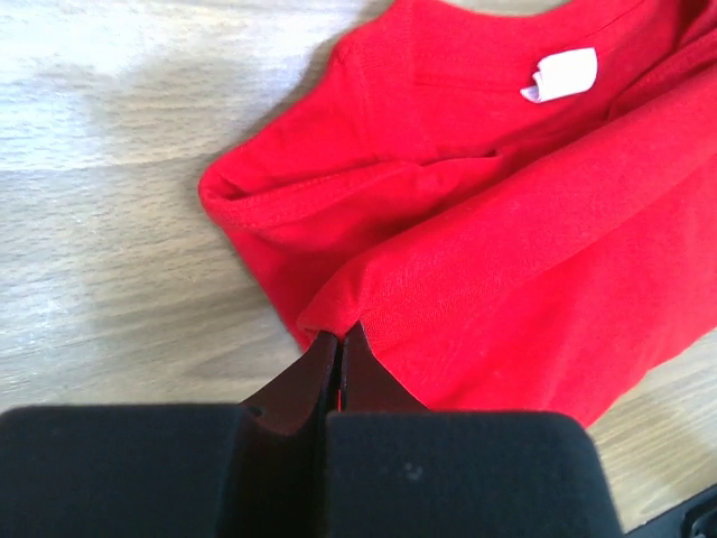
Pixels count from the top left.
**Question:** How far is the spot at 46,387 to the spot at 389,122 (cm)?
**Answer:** Around 15.2 cm, point to point.

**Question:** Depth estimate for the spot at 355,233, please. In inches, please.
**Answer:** Maybe 6.6 in.

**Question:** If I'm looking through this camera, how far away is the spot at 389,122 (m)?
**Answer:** 0.162 m, roughly.

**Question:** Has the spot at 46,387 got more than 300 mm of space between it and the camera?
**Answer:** No

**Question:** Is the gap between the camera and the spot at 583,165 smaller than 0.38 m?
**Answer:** Yes

